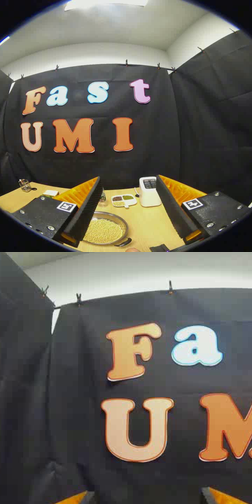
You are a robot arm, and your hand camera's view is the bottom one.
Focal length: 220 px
Estimate the distance from the camera to the point at x=72, y=344.
Options: 189 millimeters | 1192 millimeters | 645 millimeters | 350 millimeters
1192 millimeters

Where along the depth axis is the point at x=125, y=357, counting from the camera?
Options: 1090 millimeters | 591 millimeters
1090 millimeters

Could you estimate how far the point at x=100, y=311 is from the camera?
Options: 2281 millimeters | 709 millimeters | 1272 millimeters | 4093 millimeters
1272 millimeters

Not the pixel distance, the real one: how far is the point at x=41, y=458 from the point at x=70, y=331?
Options: 794 millimeters | 346 millimeters | 524 millimeters | 1203 millimeters
794 millimeters

